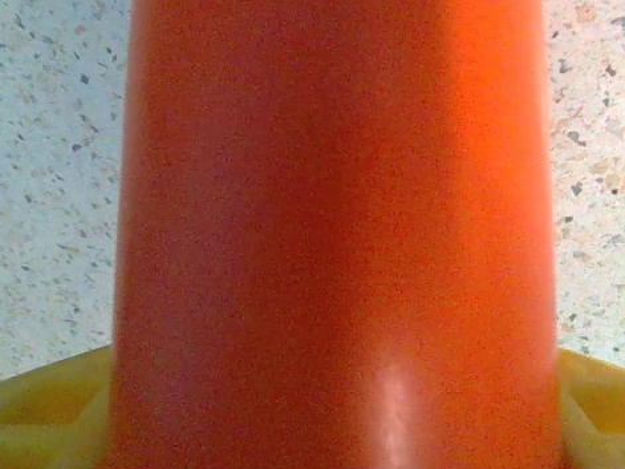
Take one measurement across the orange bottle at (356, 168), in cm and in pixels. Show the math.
Physical size ≈ 5.1 cm
Edges: (124, 168), (548, 168)
Size in the image = 548 - 124 = 424 px
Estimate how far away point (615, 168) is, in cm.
12.4
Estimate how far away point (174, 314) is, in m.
0.053
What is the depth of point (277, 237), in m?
0.050
